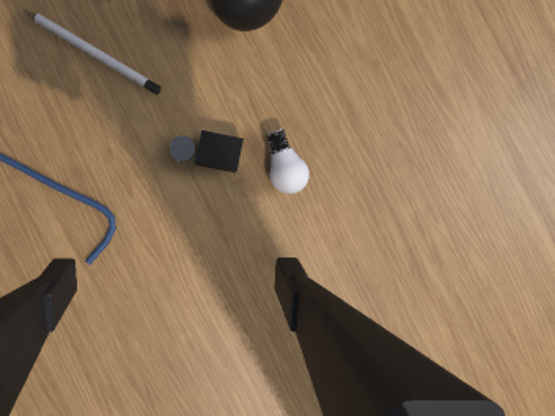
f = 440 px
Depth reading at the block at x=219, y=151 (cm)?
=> 33.2 centimetres
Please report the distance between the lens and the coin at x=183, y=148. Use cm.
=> 35.4 centimetres
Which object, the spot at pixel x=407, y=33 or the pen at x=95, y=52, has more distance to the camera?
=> the spot at pixel x=407, y=33
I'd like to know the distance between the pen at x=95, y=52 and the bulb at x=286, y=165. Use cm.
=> 18.2 centimetres
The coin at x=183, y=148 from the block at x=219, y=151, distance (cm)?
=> 4.0 centimetres
